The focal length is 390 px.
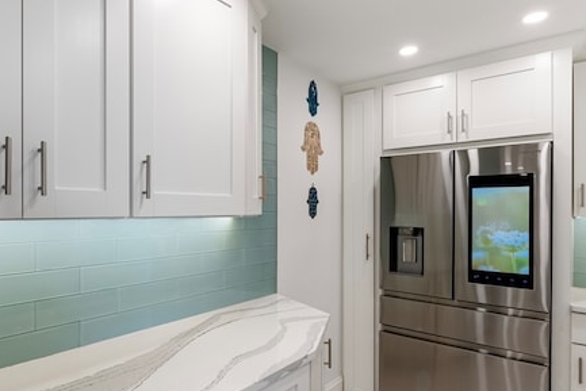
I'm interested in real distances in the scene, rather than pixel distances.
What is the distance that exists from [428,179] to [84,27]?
89.8 inches

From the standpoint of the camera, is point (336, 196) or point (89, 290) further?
point (336, 196)

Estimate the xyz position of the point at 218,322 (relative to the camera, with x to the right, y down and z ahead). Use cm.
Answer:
(-36, 60, 178)

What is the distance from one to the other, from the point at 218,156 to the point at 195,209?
0.82 ft

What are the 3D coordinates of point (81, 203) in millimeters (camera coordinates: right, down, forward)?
(-599, 23, 1028)

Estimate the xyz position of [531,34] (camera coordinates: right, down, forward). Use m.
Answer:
(1.34, -0.92, 2.47)

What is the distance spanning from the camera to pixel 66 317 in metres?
1.28

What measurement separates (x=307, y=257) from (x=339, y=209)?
0.59m

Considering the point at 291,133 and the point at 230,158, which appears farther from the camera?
the point at 291,133

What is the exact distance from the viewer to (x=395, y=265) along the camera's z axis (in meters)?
2.87

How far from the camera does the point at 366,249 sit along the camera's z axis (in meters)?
3.08

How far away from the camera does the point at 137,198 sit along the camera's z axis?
1.19 meters

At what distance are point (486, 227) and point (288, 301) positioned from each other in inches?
51.1

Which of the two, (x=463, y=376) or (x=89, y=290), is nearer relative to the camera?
(x=89, y=290)

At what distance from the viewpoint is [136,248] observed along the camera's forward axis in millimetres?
1540

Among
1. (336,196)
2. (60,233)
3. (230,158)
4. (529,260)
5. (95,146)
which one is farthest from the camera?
(336,196)

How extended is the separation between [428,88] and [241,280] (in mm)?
1891

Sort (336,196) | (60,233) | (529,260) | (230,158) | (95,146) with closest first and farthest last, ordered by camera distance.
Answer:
1. (95,146)
2. (60,233)
3. (230,158)
4. (529,260)
5. (336,196)

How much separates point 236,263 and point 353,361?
1576mm

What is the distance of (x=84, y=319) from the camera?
4.40 ft

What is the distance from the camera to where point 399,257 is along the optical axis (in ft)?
9.39

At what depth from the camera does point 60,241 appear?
1.27m

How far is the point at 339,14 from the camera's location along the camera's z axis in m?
2.08
